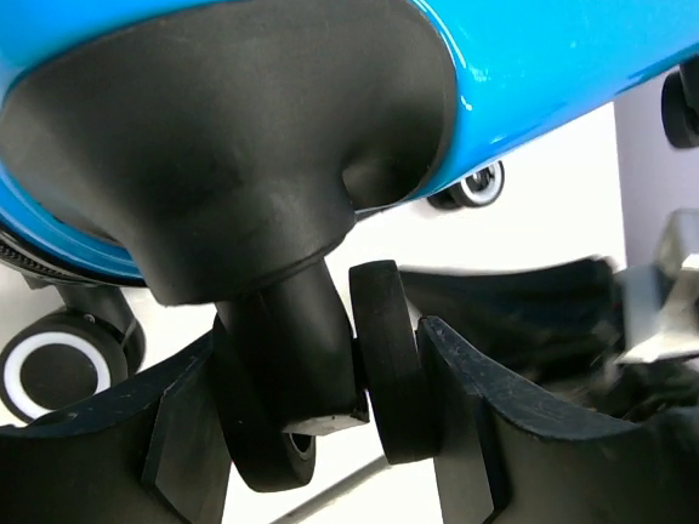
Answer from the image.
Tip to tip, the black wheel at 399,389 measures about 4.9 centimetres.
